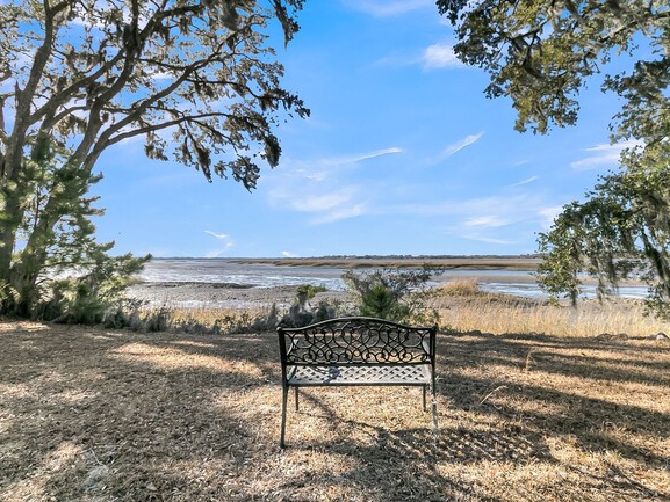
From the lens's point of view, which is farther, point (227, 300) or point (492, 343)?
point (227, 300)

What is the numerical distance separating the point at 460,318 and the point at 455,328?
1259 millimetres

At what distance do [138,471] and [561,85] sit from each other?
29.6 feet

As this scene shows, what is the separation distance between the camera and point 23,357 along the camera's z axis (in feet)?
15.2

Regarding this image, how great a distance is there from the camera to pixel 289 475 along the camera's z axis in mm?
2181

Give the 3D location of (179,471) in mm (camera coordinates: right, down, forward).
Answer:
(-857, 1218, 2228)

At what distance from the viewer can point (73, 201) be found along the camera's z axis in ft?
22.9

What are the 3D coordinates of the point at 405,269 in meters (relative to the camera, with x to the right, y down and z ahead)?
(1.56, 0.41, 8.72)

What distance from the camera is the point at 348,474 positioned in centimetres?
218

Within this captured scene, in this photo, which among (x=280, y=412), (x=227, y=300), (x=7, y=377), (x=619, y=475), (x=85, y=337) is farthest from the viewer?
(x=227, y=300)

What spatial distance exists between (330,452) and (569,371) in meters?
3.15

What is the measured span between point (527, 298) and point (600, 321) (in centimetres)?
958

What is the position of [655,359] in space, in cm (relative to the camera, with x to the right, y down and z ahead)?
(396, 135, 482)

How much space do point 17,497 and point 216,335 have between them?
4.71m

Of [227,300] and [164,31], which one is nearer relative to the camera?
[164,31]

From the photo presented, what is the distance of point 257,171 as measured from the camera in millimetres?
11647

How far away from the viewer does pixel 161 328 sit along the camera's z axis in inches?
278

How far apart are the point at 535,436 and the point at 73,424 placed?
124 inches

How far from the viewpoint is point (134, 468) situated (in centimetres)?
227

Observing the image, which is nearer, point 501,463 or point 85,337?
point 501,463

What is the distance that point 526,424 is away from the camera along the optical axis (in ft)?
9.22

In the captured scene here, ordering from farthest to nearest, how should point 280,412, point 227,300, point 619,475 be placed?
point 227,300, point 280,412, point 619,475

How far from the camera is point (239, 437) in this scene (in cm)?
262
